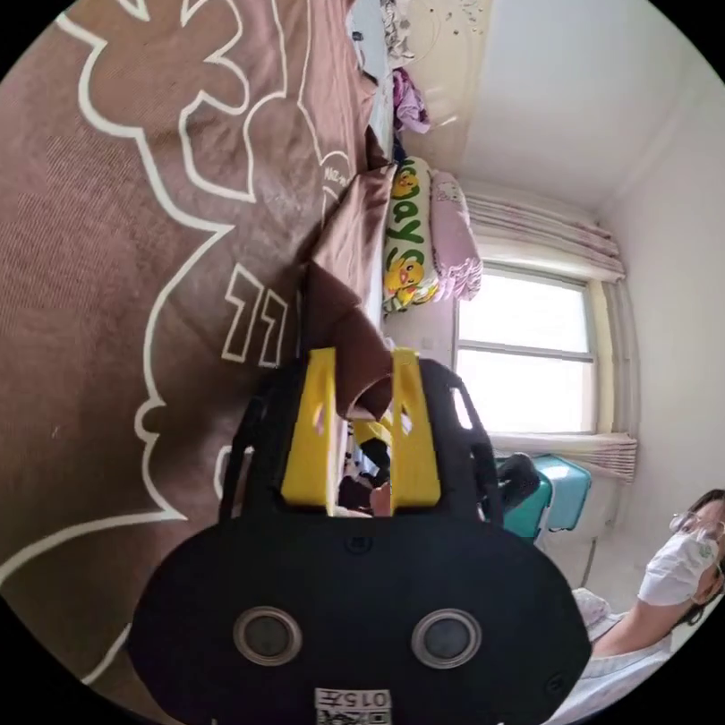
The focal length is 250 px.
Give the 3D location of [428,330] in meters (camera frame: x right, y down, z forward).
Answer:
(0.498, -0.236, 1.849)

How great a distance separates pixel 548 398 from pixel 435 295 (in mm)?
1398

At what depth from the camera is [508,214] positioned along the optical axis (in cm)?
174.0

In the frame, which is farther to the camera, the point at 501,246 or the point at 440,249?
the point at 501,246

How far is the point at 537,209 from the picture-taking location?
5.612 ft

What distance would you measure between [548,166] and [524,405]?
2.22 metres

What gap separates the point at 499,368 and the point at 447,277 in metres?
1.05

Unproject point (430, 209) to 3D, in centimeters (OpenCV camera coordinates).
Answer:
(40.6, -90.4, 129.7)

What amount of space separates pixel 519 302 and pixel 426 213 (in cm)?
132.8

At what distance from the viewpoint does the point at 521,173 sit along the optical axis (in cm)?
168.6

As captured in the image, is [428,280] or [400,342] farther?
[400,342]

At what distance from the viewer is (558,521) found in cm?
104.3

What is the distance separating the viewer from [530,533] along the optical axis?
3.399 feet

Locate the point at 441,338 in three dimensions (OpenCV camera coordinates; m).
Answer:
(0.601, -0.175, 1.844)

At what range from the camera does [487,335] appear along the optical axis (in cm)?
198.8

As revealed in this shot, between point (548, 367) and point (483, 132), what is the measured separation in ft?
6.97

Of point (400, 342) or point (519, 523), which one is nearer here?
point (519, 523)

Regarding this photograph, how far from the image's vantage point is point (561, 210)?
1.73 meters

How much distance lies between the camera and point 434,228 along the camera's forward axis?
126.6cm

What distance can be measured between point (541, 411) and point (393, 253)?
5.840ft

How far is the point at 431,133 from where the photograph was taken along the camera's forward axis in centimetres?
146.0
